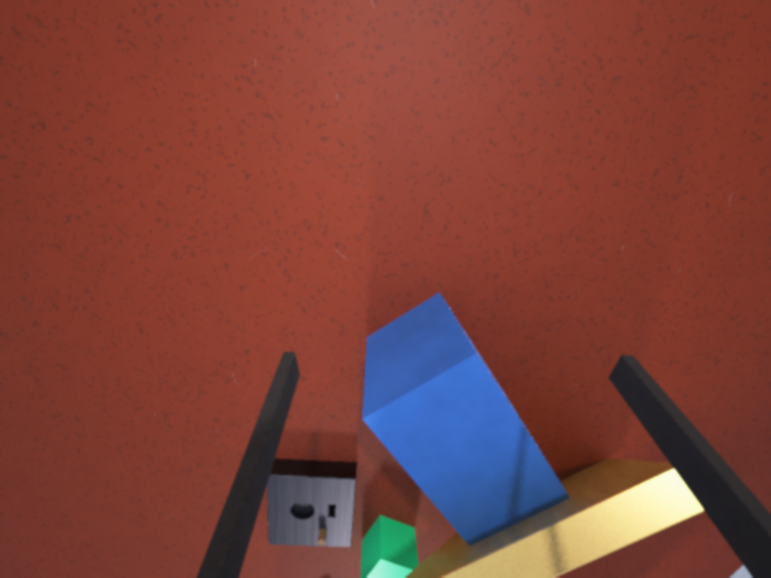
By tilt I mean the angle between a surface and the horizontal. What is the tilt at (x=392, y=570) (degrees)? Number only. 1
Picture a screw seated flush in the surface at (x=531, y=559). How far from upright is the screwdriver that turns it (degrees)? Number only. 51
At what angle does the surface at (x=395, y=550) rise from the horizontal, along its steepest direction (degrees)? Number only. 90
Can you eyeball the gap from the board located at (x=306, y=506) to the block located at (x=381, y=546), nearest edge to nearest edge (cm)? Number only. 1.5
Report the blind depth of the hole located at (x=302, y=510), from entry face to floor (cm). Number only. 0.5
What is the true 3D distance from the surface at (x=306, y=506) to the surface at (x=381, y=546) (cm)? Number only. 6.7
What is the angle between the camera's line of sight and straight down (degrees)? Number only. 18
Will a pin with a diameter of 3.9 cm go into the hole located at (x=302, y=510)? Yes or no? No.
